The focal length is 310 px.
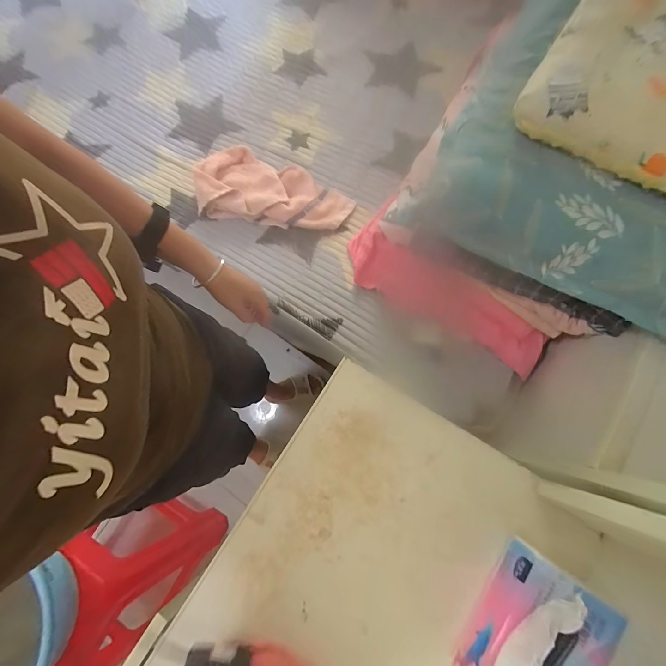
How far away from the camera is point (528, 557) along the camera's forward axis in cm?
33.2

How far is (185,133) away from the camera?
0.954 metres

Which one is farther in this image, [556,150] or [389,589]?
[556,150]

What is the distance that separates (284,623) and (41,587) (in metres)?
0.598

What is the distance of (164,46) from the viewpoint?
1.118 meters

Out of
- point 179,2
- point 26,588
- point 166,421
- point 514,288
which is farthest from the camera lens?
point 179,2

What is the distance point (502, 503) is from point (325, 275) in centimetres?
54.2

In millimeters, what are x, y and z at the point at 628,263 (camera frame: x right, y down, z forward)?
(381, -90, 400)

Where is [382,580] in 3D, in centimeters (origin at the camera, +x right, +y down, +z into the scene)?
(6.2, 31.0, 38.9)

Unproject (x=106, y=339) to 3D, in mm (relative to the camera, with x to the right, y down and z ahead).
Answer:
(-132, 4, 180)

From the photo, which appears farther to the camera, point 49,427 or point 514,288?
point 514,288

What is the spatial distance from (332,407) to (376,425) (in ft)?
0.224

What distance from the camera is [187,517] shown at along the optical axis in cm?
108.3

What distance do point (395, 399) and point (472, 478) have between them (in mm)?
135

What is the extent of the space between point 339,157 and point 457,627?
3.414ft

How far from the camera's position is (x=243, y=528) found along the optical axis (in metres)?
0.423

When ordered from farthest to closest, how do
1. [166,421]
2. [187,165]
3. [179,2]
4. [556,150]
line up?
[179,2] → [187,165] → [556,150] → [166,421]

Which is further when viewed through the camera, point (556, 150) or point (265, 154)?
point (265, 154)

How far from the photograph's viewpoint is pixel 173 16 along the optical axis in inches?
46.97

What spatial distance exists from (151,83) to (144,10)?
18.01 inches

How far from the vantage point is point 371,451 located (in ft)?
1.423

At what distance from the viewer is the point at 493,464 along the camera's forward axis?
397 millimetres

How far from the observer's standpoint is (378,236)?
69.8 centimetres
